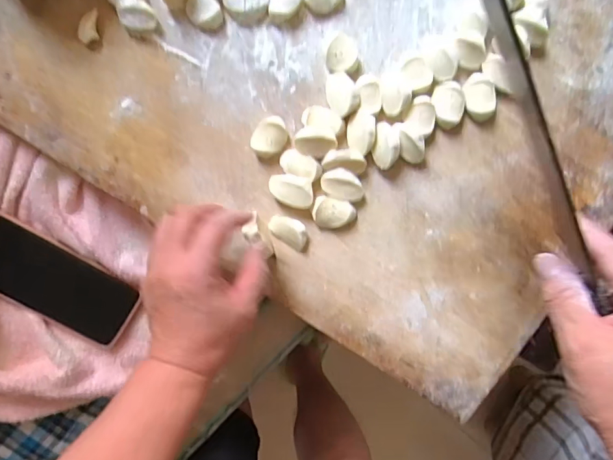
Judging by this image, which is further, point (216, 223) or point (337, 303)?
point (337, 303)

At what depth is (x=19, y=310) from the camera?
445 mm

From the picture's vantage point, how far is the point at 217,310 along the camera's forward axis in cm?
31.3

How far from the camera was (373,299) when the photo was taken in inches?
15.99

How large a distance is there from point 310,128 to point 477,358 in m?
0.255

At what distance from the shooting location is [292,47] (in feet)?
1.266

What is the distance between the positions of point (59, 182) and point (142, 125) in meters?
0.104

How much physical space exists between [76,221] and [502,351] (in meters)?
0.413

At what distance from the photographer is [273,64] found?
388mm

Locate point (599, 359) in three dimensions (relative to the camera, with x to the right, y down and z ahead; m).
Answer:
(0.161, 0.071, 0.248)

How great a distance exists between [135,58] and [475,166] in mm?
310

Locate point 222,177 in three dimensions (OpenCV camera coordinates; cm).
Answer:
(-7.4, -4.6, 40.0)

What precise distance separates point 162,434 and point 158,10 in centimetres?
33.4

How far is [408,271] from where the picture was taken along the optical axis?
40.3 centimetres

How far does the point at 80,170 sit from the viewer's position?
1.320 feet

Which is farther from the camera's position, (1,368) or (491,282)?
(1,368)

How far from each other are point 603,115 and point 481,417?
88.8 cm

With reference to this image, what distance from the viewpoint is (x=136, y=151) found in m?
0.400

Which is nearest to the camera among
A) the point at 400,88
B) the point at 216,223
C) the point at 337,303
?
the point at 216,223

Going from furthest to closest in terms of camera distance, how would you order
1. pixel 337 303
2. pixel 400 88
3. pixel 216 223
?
pixel 337 303 > pixel 400 88 > pixel 216 223

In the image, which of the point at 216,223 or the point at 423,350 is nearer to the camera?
the point at 216,223

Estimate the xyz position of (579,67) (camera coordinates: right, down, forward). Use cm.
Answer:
(23.1, -13.8, 38.2)

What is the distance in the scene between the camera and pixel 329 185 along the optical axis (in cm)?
38.9
